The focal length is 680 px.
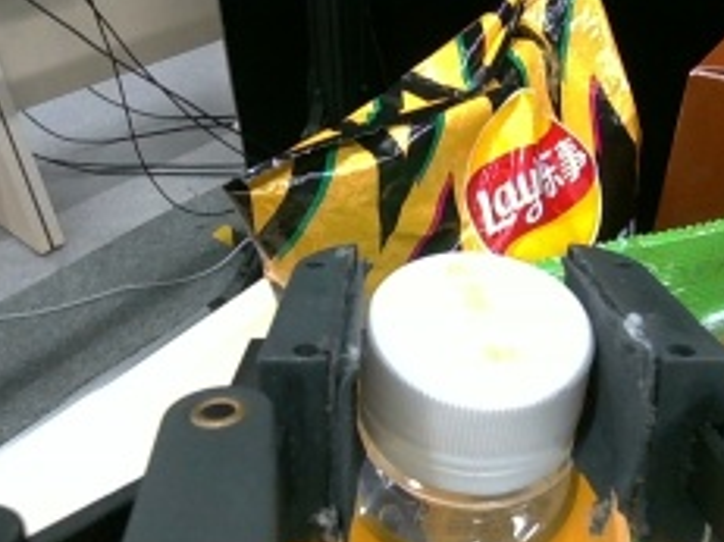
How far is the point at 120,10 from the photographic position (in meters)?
1.423

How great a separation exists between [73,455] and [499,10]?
276mm

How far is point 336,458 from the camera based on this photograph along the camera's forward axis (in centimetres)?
7.6

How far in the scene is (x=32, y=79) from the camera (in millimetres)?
1366

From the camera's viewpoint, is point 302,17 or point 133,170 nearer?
point 302,17

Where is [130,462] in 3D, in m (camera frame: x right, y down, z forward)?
(-0.109, 0.090, 0.331)

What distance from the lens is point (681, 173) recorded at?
208 millimetres

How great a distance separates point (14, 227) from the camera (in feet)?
5.227

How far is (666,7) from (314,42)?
24.57 inches

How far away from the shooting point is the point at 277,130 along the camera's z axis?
56.09 inches

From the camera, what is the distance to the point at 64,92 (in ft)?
4.659

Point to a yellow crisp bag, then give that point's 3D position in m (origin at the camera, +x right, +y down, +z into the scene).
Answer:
[449,164], at (0.025, -0.030, 0.193)

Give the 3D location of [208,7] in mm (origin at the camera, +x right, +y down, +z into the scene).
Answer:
(-352, -608, 1578)

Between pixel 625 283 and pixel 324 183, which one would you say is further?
pixel 324 183

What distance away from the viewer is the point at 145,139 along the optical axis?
1990 mm

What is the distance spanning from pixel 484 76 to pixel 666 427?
165mm

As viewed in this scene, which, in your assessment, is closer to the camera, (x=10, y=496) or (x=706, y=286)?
(x=706, y=286)
